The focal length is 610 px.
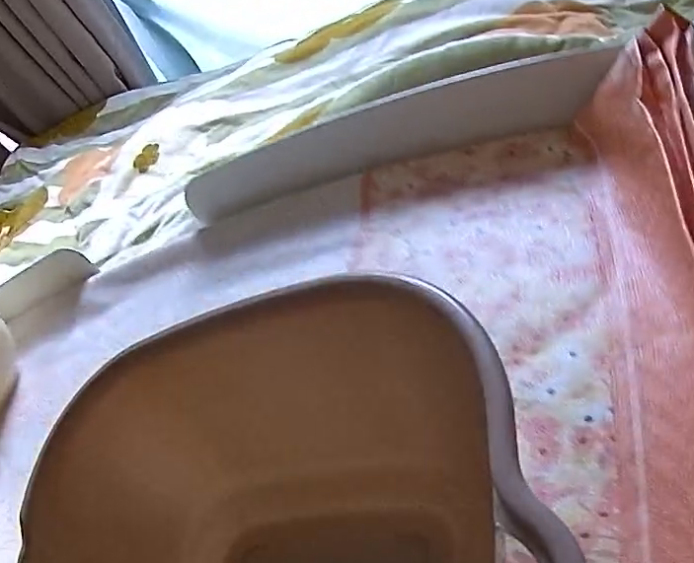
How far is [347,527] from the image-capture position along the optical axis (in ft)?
0.53

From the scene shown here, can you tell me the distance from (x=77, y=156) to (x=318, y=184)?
126.1 cm

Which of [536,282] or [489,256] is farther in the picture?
[489,256]

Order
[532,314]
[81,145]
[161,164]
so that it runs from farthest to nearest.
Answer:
1. [81,145]
2. [161,164]
3. [532,314]

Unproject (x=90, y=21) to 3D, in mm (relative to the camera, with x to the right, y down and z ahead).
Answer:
(-696, -734, 1419)

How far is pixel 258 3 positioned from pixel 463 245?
56.39 inches

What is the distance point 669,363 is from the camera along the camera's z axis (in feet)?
0.52

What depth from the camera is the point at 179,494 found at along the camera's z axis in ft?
0.60

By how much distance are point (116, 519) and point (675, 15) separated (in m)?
0.26

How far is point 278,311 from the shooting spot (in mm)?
143

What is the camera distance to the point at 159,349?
16.1cm

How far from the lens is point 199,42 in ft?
5.12

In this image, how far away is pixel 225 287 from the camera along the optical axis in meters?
0.31

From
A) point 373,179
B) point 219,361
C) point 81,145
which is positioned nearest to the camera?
point 219,361

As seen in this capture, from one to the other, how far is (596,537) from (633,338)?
67mm

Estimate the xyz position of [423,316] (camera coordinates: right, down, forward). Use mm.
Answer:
(16, 7, 126)

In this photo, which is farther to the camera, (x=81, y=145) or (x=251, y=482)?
(x=81, y=145)

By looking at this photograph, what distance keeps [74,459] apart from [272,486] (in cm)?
6.3

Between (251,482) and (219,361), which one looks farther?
(251,482)

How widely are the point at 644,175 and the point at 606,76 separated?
70 mm

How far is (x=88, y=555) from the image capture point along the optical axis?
159 millimetres

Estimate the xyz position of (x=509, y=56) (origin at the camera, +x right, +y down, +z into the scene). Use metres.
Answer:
(0.164, -0.258, 0.626)

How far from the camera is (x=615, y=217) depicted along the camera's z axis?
0.695 feet
